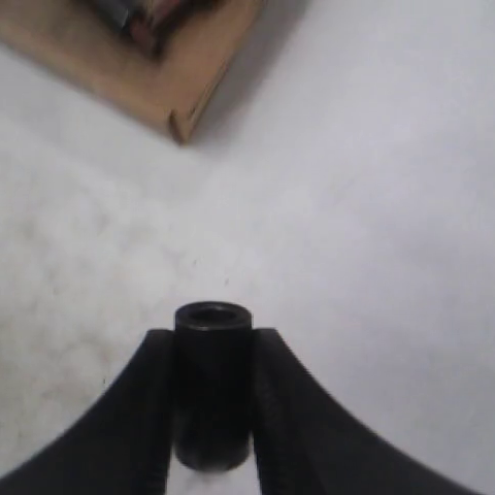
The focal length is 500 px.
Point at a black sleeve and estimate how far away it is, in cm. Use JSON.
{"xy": [212, 403], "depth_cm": 10.6}
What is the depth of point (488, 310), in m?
0.24
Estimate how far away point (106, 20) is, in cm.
24.9
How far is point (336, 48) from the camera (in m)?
0.26
